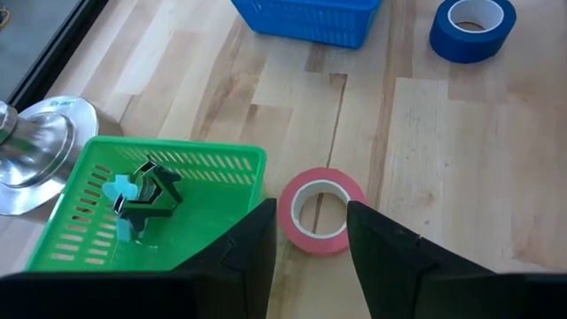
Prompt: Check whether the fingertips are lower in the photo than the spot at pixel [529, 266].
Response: No.

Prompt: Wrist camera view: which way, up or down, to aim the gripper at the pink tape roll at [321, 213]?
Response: Camera frame says down.

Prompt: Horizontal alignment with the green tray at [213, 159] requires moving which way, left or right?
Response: I'm going with left.

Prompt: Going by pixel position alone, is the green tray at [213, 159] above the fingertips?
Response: Yes.

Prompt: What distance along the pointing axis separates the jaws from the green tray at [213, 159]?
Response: Something like 4.1 inches.

